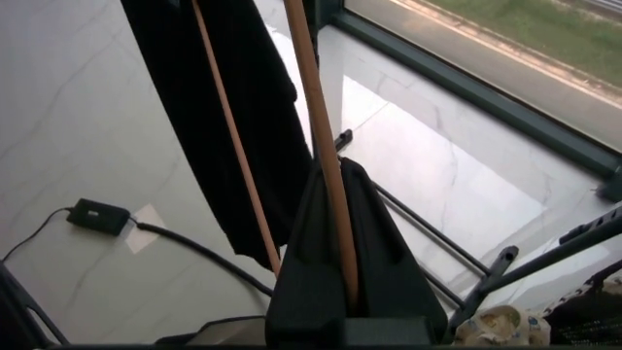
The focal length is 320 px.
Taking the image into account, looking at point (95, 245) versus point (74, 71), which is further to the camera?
point (74, 71)

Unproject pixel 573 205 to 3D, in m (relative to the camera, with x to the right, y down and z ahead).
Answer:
(0.922, 0.105, 1.079)

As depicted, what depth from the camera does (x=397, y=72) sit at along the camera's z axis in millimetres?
1429

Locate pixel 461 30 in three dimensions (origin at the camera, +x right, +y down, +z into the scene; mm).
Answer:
(602, -578, 1235)

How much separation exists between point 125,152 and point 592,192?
177.9 centimetres

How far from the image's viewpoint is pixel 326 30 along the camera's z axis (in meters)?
1.596

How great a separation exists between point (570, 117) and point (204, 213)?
1.399 meters

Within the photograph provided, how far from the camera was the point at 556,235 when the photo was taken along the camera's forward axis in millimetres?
1035

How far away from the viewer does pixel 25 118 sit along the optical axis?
139.1 cm

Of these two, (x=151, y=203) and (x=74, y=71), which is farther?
(x=74, y=71)

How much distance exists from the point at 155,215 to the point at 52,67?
42.02 inches

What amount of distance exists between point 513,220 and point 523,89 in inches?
20.59

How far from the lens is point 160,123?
1.360m

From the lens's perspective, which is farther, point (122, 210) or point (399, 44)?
point (399, 44)

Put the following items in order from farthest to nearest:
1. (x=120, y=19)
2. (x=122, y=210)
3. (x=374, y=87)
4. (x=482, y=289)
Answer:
(x=120, y=19) > (x=374, y=87) > (x=122, y=210) > (x=482, y=289)

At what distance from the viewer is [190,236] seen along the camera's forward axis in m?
1.100

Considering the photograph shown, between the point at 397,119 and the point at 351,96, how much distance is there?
0.229m

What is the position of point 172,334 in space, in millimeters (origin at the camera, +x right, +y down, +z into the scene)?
(-425, 493, 958)

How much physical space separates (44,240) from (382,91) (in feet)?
4.746

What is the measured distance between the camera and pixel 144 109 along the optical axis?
1394 millimetres

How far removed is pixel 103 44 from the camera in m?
1.600

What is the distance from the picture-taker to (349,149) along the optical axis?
1260 mm

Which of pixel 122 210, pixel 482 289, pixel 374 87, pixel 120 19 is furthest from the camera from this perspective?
pixel 120 19
